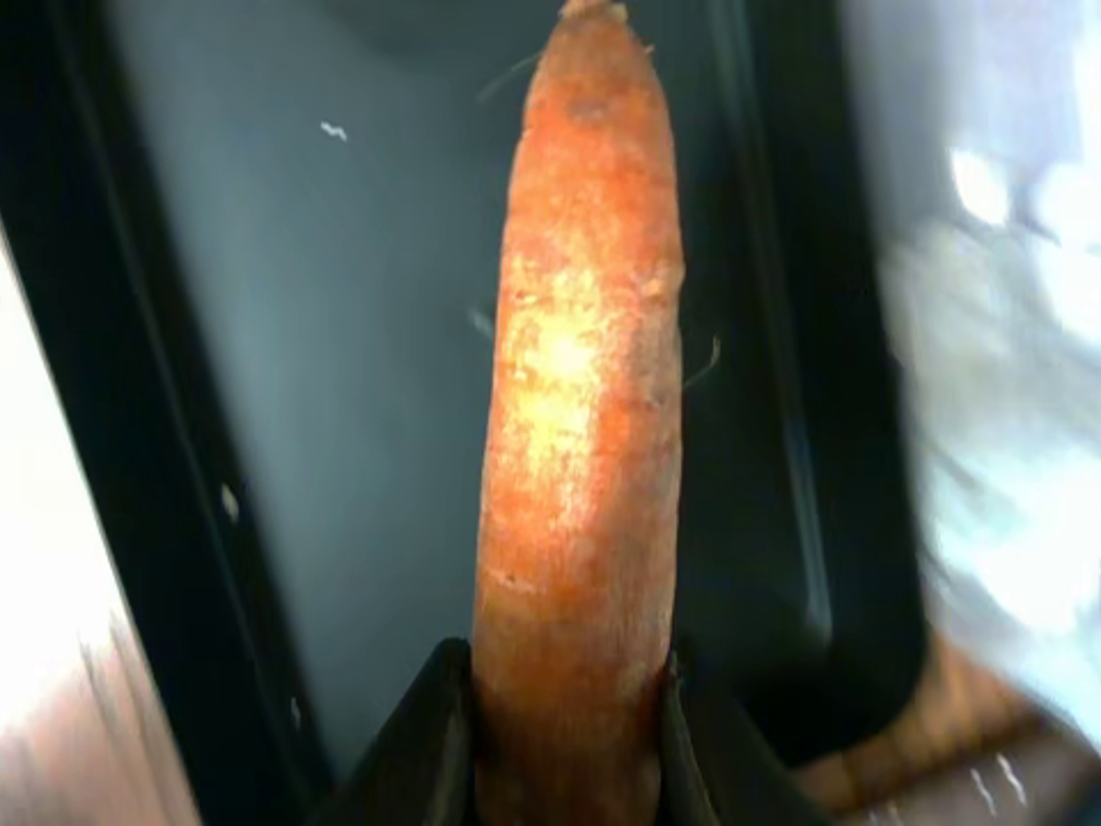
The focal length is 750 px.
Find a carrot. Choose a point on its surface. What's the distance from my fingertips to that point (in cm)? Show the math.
Where the fingertips would meet: at (546, 678), depth ~ 9.5 cm
Carrot: at (581, 473), depth ~ 7.9 cm
Ahead = object depth - fingertip depth = 7.9 - 9.5 = -1.6 cm
Right of the fingertips ~ 0.4 cm
Down from the fingertips ~ -2.7 cm
Straight-line distance = sqrt(ahead**2 + right**2 + down**2) = sqrt((-1.6)**2 + 0.4**2 + (-2.7)**2) = 3.2 cm
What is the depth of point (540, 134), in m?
0.084
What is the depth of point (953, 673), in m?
0.251
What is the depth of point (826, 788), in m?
0.245
